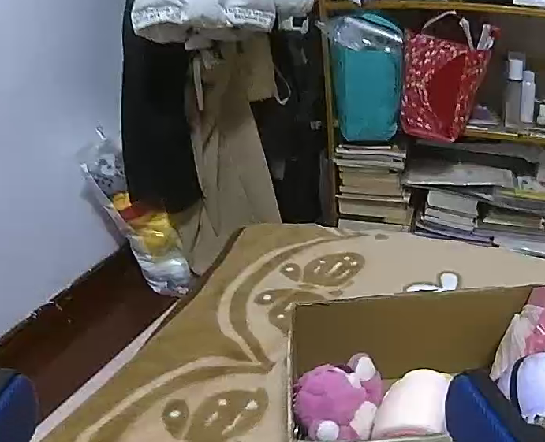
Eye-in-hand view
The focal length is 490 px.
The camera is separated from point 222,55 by 114.9 centimetres.
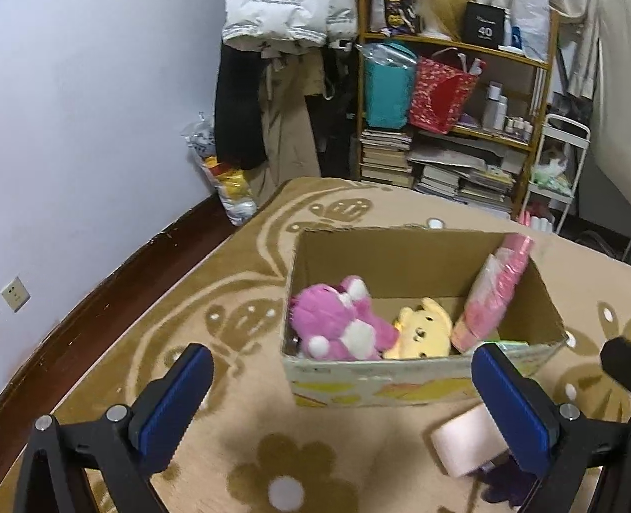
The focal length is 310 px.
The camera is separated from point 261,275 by 43.8 centimetres.
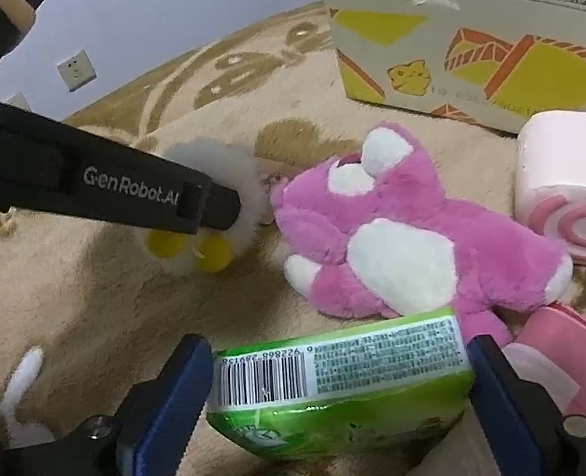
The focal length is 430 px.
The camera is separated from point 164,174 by 10.7 centimetres.
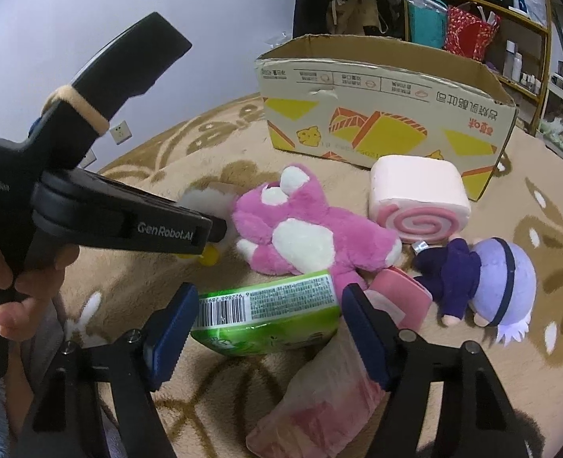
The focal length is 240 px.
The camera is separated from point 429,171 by 15.4 centimetres.
